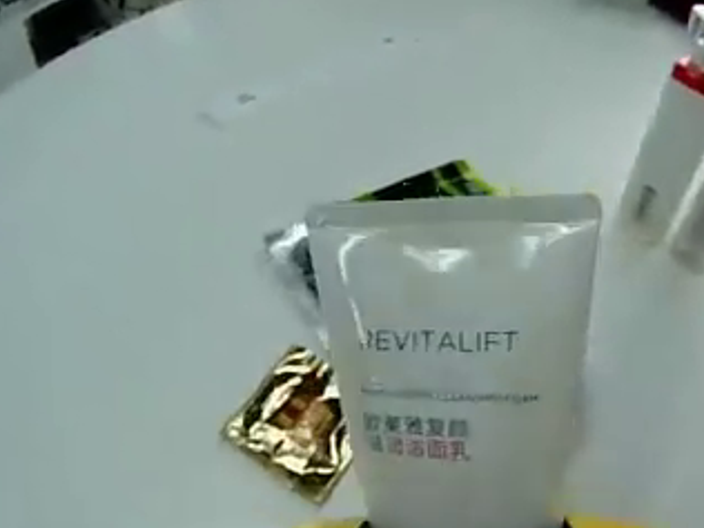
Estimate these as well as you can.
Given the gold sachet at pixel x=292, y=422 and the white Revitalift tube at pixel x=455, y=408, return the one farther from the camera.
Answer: The gold sachet
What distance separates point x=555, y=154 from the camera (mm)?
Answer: 357 mm
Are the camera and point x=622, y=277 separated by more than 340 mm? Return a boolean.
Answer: False
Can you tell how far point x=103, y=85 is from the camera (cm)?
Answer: 54.6 cm
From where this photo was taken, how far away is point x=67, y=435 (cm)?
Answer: 22.4 cm
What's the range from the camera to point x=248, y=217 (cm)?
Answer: 32.5 cm
